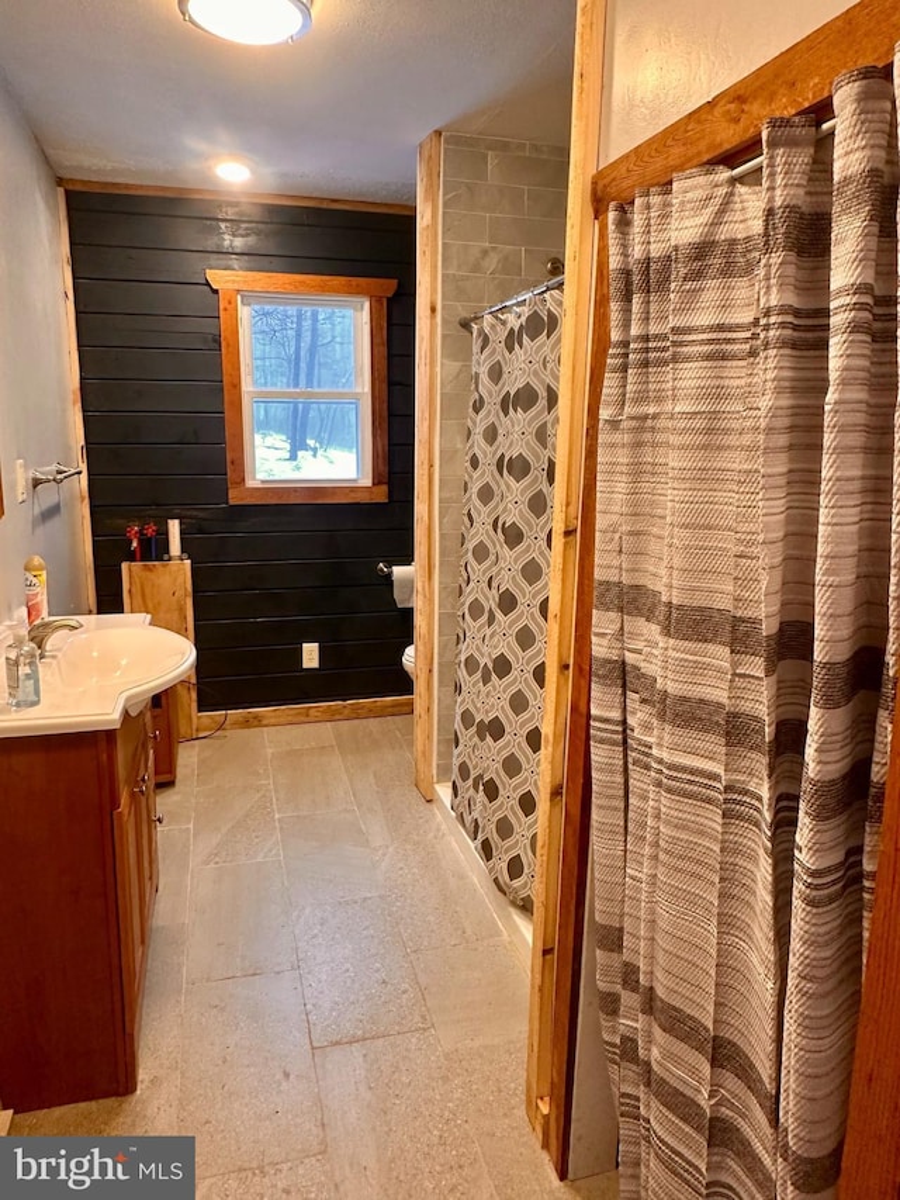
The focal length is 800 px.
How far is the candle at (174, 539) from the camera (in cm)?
352.7
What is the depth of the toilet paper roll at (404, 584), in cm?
370.9
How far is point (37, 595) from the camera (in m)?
2.295
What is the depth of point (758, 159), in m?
0.966
